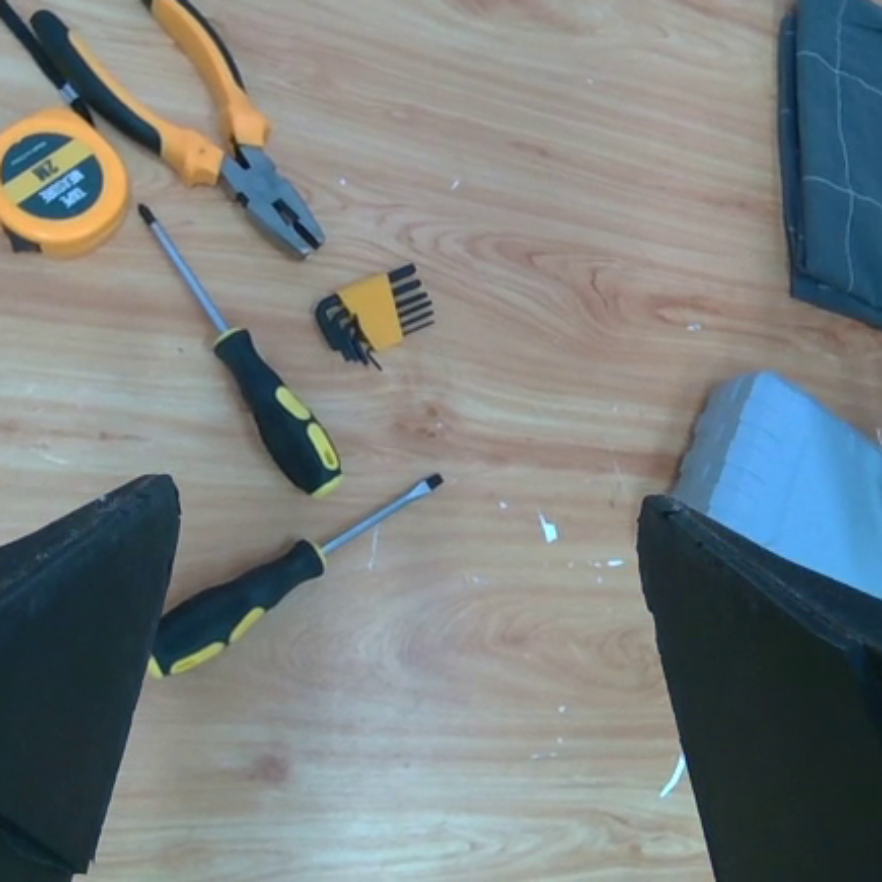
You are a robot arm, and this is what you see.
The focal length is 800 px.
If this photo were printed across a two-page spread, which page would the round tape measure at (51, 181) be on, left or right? left
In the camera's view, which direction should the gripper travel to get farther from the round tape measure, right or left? right
